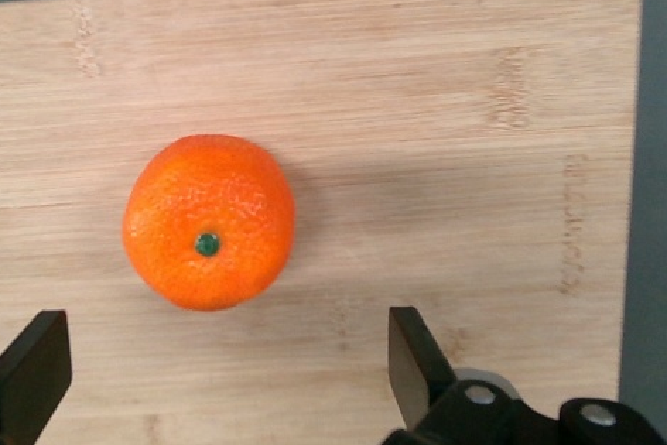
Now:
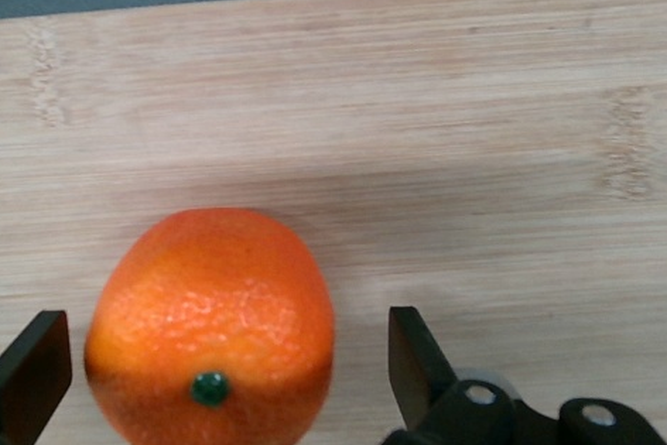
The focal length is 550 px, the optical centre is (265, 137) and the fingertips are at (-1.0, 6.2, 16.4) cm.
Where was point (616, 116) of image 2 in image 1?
[502, 68]
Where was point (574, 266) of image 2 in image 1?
[473, 179]
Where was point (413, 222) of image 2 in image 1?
[355, 147]
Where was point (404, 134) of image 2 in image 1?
[348, 82]
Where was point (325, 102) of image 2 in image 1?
[290, 58]
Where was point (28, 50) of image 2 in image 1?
[73, 21]
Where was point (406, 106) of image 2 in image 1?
[349, 61]
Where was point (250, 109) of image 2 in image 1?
[236, 64]
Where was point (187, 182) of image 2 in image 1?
[189, 118]
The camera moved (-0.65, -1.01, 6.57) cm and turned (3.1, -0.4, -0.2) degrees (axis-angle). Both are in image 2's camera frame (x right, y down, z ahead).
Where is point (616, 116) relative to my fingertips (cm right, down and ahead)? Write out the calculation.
In image 1: (502, 68)
Lens distortion: small
With the camera's turn undone = (502, 68) rotated by (-3.1, 0.4, 0.2) degrees = (505, 99)
Parallax in x = 505 − 616 = -111 px
Pixels from centre = 505 − 265 = 240 px
Depth = (focal length × move right − pixels from centre × move ahead) / parallax = (550 × (-0.65) − 240 × 6.57) / (-111) = (-357.5 − 1576.8) / (-111) = -1934.3 / (-111) = 17.4 cm
Right of the camera = (x − centre x) × depth / focal length = (616 − 265) × 17.4 / 550 = 11.1 cm
Down from the camera = (y − centre y) × depth / focal length = (116 − 137) × 17.4 / 550 = -0.7 cm
From the fingertips = (right, down, depth) − fingertips = (11.1, -0.7, 17.4) − (-1.0, 6.2, 16.4) = (12.1, -6.9, 1.0) cm
Between the fingers? no
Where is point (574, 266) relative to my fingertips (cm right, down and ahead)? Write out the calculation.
In image 1: (473, 179)
Lens distortion: small
With the camera's turn undone = (473, 179) rotated by (-3.1, 0.4, 0.2) degrees = (478, 210)
Parallax in x = 478 − 574 = -96 px
Pixels from centre = 478 − 265 = 213 px
Depth = (focal length × move right − pixels from centre × move ahead) / parallax = (550 × (-0.65) − 213 × 6.57) / (-96) = (-357.5 − 1399.41) / (-96) = -1756.91 / (-96) = 18.3 cm
Right of the camera = (x − centre x) × depth / focal length = (574 − 265) × 18.3 / 550 = 10.3 cm
Down from the camera = (y − centre y) × depth / focal length = (266 − 137) × 18.3 / 550 = 4.3 cm
From the fingertips = (right, down, depth) − fingertips = (10.3, 4.3, 18.3) − (-1.0, 6.2, 16.4) = (11.3, -1.9, 1.9) cm
Between the fingers? no
